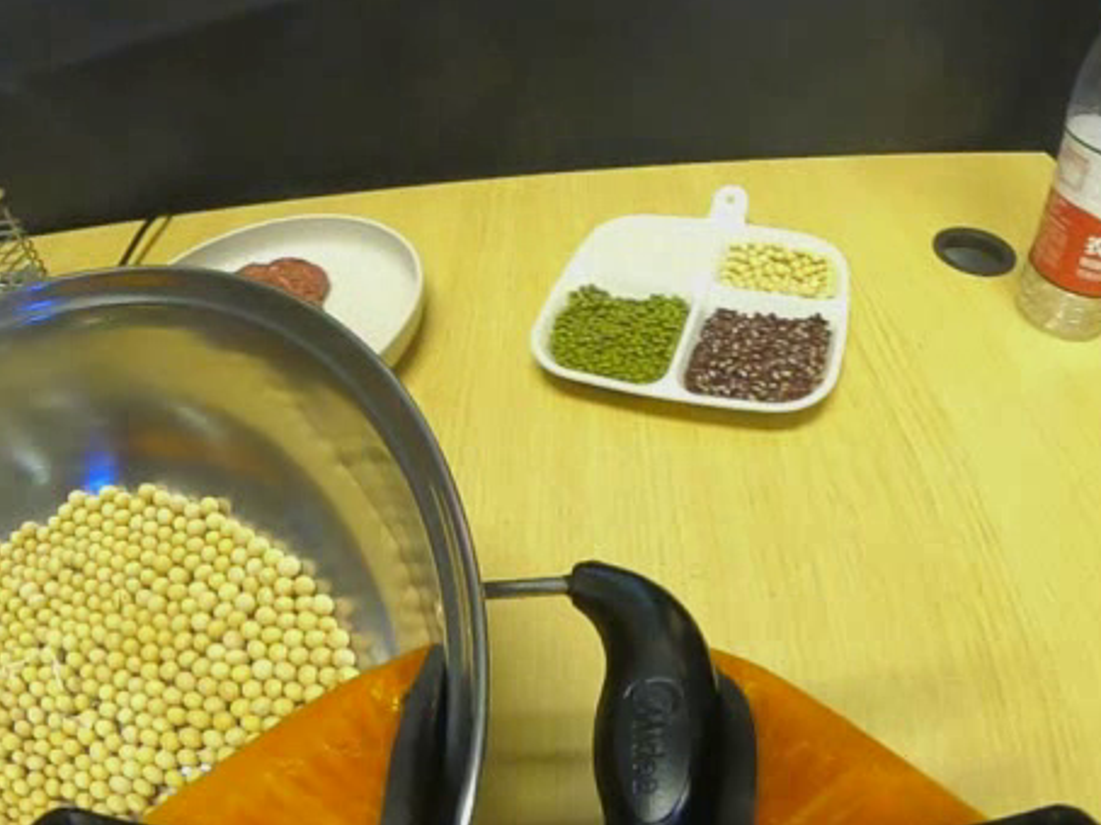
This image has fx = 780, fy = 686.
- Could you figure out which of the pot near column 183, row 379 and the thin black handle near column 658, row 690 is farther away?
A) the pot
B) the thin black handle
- A
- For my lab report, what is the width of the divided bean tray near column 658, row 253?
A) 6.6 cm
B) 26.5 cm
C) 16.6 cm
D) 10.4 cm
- C
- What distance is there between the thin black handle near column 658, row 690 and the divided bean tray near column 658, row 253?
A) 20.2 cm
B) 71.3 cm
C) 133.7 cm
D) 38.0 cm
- D
